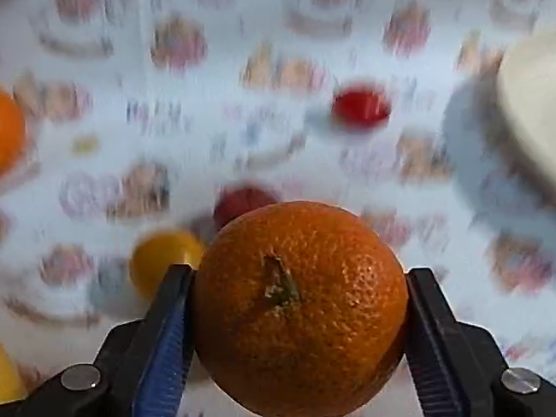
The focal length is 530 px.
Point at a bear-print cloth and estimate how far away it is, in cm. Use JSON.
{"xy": [175, 21], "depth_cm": 25.9}
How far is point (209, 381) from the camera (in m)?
0.165
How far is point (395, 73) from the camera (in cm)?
30.1
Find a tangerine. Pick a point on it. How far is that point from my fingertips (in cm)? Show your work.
Where the fingertips would meet: at (293, 279), depth ~ 13.1 cm
Tangerine: at (298, 296), depth ~ 10.1 cm
Ahead = object depth - fingertip depth = 10.1 - 13.1 = -3.0 cm
Right of the fingertips ~ 0.1 cm
Down from the fingertips ~ -0.5 cm
Total distance = sqrt(ahead**2 + right**2 + down**2) = sqrt((-3.0)**2 + 0.1**2 + (-0.5)**2) = 3.0 cm
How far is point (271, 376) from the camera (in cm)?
9.8
